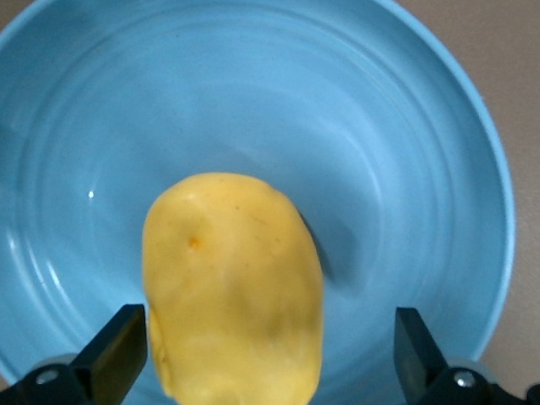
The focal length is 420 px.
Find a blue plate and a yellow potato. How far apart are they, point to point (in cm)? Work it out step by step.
Blue plate: pixel (172, 62), depth: about 14.6 cm
Yellow potato: pixel (235, 286), depth: about 12.4 cm
Difference across the image: about 7.5 cm
Depth difference = 14.6 - 12.4 = 2.2 cm
Distance = sqrt(difference across the image^2 + depth difference^2) = sqrt(7.5^2 + 2.2^2) = 7.8 cm
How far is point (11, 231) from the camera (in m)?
0.158
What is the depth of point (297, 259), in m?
0.135
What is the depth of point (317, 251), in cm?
16.3
